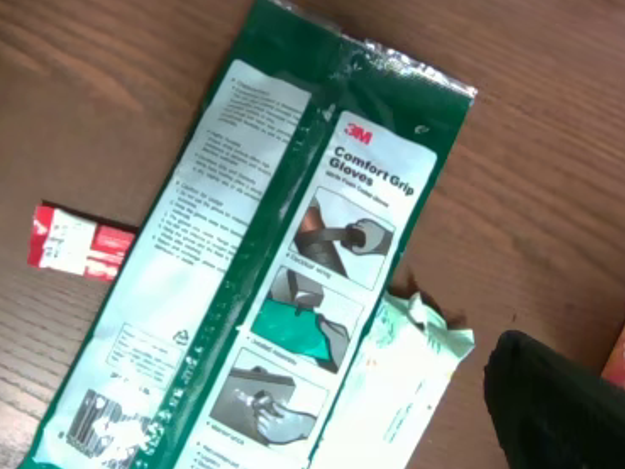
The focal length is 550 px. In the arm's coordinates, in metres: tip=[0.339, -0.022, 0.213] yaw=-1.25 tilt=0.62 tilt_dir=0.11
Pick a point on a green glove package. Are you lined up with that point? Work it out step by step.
Green glove package: at (205, 378)
Going straight down, the gripper lands at: (176, 286)
Error right in the picture ≈ 0.016 m
Error up in the picture ≈ -0.046 m
Picture right, in the arm's axes = (cos(yaw), sin(yaw)) = (cos(-1.25), sin(-1.25)) = (0.315, -0.949)
Picture up, in the arm's axes = (-sin(yaw), cos(yaw)) = (0.949, 0.315)
Move = error right × picture right + error up × picture up = 0.016 × (0.315, -0.949) + (-0.046) × (0.949, 0.315) = (-0.039, -0.030) m
Goal = tip + move = (0.339, -0.022) + (-0.039, -0.030) = (0.300, -0.052) m
Length of the move = √((-0.039)² + (-0.030)²) = 0.049 m
Lined up (within 0.02 m)? 0.049 ≥ 0.02, so no
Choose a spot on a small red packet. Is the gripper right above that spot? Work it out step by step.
Small red packet: at (82, 244)
Going straight down, the gripper lands at: (176, 286)
Error right in the picture ≈ -0.052 m
Error up in the picture ≈ 0.022 m
Picture right, in the arm's axes = (cos(yaw), sin(yaw)) = (cos(-1.25), sin(-1.25)) = (0.315, -0.949)
Picture up, in the arm's axes = (-sin(yaw), cos(yaw)) = (0.949, 0.315)
Move = error right × picture right + error up × picture up = -0.052 × (0.315, -0.949) + 0.022 × (0.949, 0.315) = (0.004, 0.056) m
Goal = tip + move = (0.339, -0.022) + (0.004, 0.056) = (0.343, 0.034) m
Length of the move = √(0.004² + 0.056²) = 0.056 m
Lined up (within 0.02 m)? 0.056 ≥ 0.02, so no
